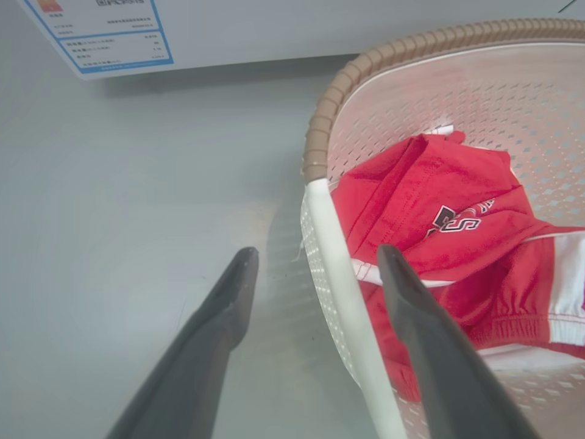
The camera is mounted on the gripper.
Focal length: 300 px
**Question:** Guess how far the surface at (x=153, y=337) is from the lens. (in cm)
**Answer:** I'd say 25 cm.

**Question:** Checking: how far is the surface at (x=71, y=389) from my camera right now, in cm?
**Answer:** 23 cm.

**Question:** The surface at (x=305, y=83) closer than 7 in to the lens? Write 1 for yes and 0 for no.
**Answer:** 0

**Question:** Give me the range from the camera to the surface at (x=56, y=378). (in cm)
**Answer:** It's 23 cm away.

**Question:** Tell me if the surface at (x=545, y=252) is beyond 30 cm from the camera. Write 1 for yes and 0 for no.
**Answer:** 0

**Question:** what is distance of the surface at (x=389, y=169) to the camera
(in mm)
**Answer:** It's about 238 mm away.

